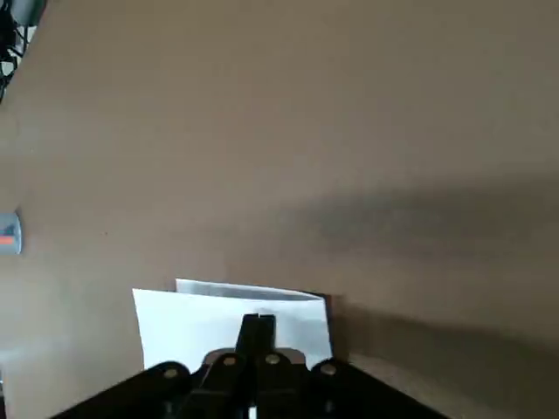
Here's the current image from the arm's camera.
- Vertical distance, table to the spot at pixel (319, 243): 0.0 cm
